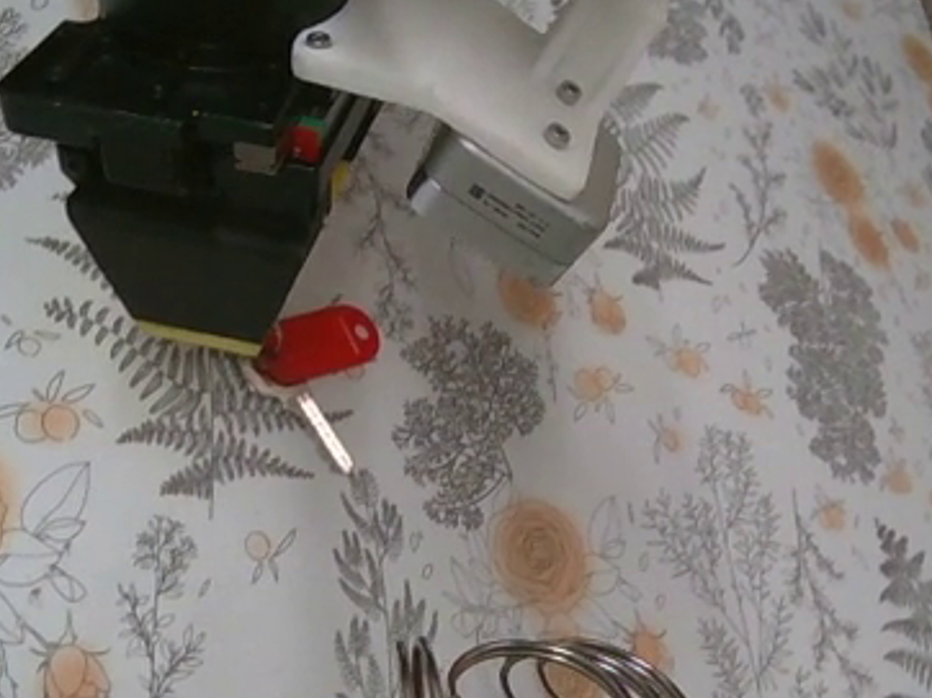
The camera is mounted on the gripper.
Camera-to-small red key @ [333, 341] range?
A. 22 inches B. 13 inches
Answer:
B
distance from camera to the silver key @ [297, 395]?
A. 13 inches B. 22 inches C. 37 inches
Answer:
A
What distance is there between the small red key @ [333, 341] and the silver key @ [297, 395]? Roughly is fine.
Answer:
1 inch.
